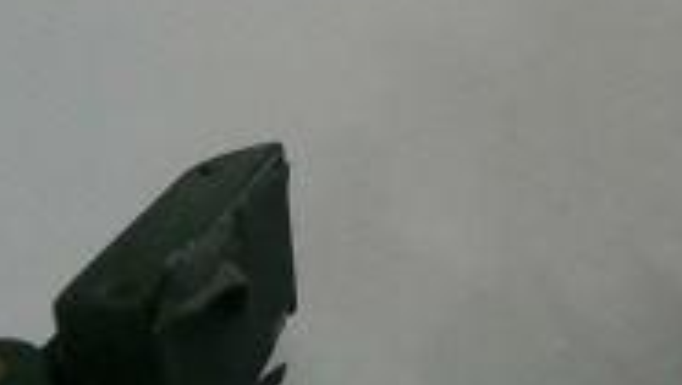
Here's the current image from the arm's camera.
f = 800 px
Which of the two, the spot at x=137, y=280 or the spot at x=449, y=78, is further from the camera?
the spot at x=449, y=78
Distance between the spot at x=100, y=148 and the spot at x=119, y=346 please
3.7 in
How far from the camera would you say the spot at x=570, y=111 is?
5.7 in
